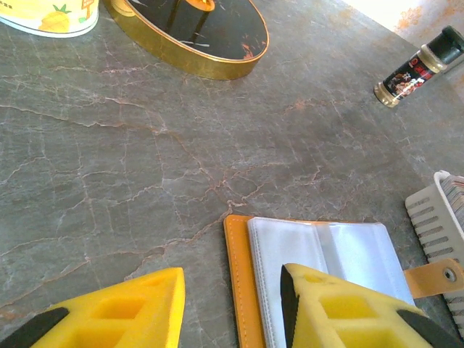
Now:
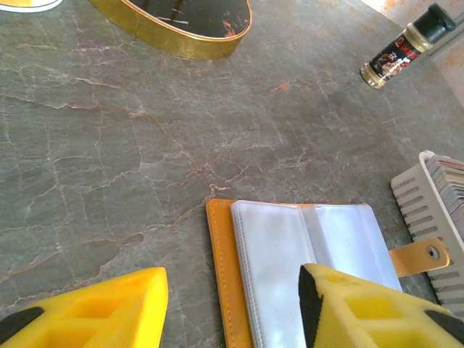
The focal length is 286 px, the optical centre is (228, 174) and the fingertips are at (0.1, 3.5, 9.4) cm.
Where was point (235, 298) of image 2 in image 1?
[250, 313]
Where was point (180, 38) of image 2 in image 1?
[201, 60]
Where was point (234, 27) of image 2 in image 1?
[252, 49]
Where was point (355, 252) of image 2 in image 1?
[369, 271]
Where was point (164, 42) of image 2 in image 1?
[186, 63]
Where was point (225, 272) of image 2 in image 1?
[241, 287]
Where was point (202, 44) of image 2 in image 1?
[222, 65]
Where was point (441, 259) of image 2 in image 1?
[458, 281]
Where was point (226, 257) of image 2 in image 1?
[242, 272]
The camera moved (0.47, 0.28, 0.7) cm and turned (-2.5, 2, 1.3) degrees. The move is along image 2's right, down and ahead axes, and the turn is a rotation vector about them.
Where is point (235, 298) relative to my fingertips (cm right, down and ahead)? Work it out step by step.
Same point in image 1: (250, 313)
Lens distortion: small
Without the rotation = (250, 313) rotated by (2.5, -2, -1.3) degrees = (243, 297)
Disparity in x = 243 − 235 = 8 px, too small to triangulate
Estimated depth ≈ 14.8 cm
Right of the camera = (x − centre x) × depth ÷ focal length = (235 − 228) × 14.8 ÷ 286 = 0.4 cm
Down from the camera = (y − centre y) × depth ÷ focal length = (298 − 174) × 14.8 ÷ 286 = 6.4 cm
Offset = (right, down, depth) − fingertips = (0.4, 6.4, 14.8) − (0.1, 3.5, 9.4) = (0.3, 2.9, 5.4) cm
Between the fingers? no
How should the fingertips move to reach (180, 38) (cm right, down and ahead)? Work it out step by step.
Same point in image 1: (201, 60)
Lens distortion: small
Without the rotation = (201, 60) rotated by (2.5, -2, -1.3) degrees = (188, 46)
Disparity in x = 188 − 180 = 8 px, too small to triangulate
Estimated depth ≈ 20.8 cm
Right of the camera = (x − centre x) × depth ÷ focal length = (180 − 228) × 20.8 ÷ 286 = -3.5 cm
Down from the camera = (y − centre y) × depth ÷ focal length = (38 − 174) × 20.8 ÷ 286 = -9.9 cm
Offset = (right, down, depth) − fingertips = (-3.5, -9.9, 20.8) − (0.1, 3.5, 9.4) = (-3.6, -13.4, 11.4) cm
Between the fingers? no
